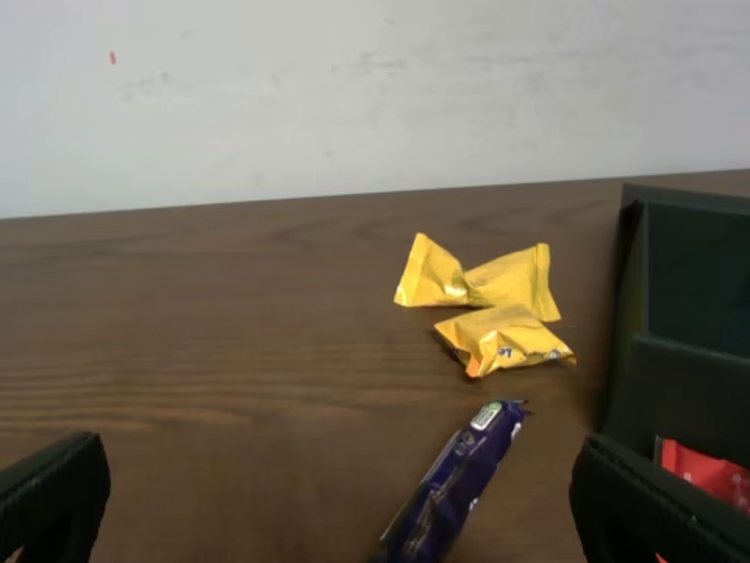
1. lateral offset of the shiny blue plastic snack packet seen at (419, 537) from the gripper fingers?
Something like 3.7 cm right.
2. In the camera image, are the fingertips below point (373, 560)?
No.
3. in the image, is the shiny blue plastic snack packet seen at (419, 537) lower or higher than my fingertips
The shiny blue plastic snack packet seen at (419, 537) is lower in the image.
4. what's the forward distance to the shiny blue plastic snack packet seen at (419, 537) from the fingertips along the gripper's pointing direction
It's 7.4 cm.
